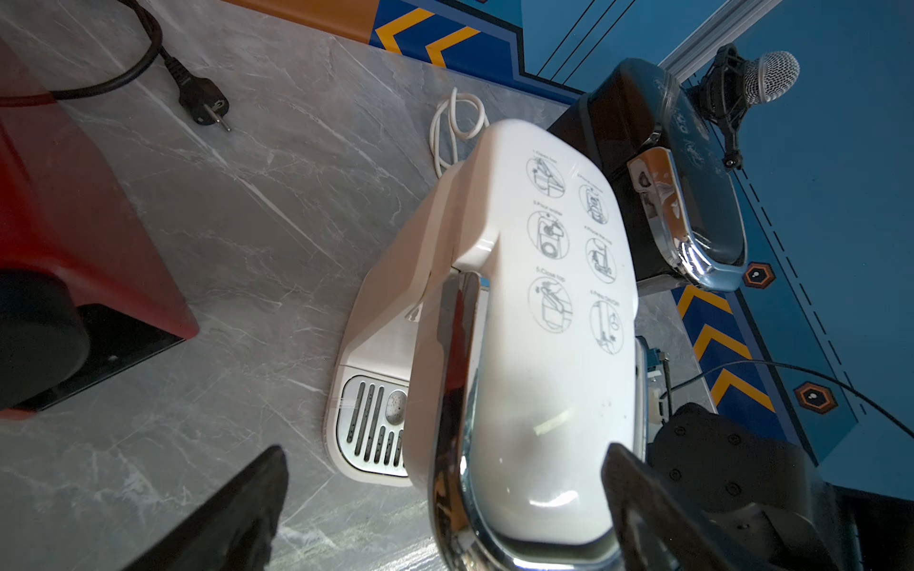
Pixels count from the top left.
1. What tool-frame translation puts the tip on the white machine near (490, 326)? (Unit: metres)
right 0.016 / up 0.019 / forward 0.038
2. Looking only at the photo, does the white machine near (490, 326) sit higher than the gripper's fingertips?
yes
